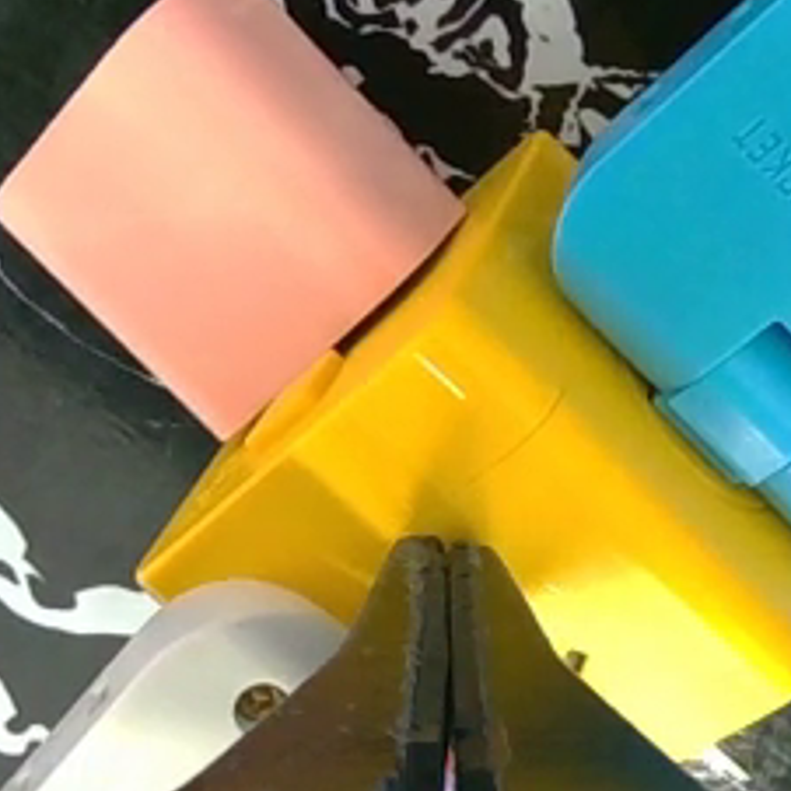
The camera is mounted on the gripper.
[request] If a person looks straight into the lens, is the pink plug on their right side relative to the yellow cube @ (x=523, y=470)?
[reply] Yes
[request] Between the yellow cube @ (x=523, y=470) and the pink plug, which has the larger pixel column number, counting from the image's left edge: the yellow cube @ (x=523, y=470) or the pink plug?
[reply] The yellow cube
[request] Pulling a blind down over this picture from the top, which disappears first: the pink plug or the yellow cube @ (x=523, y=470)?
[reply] The pink plug
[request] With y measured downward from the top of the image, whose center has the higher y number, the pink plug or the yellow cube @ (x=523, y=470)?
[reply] The yellow cube
